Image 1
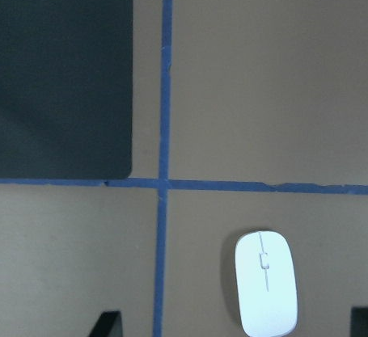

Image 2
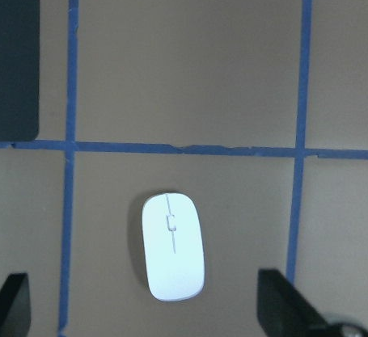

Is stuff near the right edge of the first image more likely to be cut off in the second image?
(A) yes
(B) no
(B) no
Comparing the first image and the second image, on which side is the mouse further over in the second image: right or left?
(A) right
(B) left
(B) left
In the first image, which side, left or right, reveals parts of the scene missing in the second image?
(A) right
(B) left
(B) left
